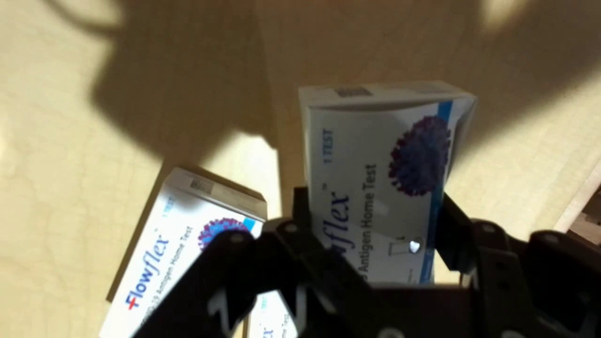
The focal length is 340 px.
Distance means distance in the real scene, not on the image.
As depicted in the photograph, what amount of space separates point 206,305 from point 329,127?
7.7cm

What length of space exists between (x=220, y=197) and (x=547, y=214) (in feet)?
0.794

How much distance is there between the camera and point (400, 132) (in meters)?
0.134

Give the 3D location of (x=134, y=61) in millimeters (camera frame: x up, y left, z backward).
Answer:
(62, 96, -198)

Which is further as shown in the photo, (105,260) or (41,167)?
(105,260)

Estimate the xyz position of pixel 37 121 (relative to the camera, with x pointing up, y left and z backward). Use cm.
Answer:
(2.9, 15.7, -20.4)

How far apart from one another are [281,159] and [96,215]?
0.127 metres

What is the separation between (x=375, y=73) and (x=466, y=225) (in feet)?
0.390

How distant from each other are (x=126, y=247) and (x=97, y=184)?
49mm

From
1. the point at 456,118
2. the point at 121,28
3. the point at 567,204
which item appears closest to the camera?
the point at 456,118

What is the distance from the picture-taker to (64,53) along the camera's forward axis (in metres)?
0.193

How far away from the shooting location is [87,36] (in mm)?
191

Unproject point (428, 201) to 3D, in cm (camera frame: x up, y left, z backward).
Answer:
(-1.3, -5.4, -14.6)

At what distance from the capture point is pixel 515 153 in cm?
24.1

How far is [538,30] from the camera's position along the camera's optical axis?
0.213m

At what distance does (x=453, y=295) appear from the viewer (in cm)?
9.3

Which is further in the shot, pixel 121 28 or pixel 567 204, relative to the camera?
pixel 567 204

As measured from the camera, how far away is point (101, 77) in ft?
0.653

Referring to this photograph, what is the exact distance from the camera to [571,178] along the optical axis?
0.829ft

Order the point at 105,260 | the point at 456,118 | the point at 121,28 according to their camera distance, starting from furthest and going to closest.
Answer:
the point at 105,260 → the point at 121,28 → the point at 456,118

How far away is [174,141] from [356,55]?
124 mm

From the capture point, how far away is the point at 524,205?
0.257 meters

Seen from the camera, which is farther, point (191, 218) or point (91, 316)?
point (91, 316)
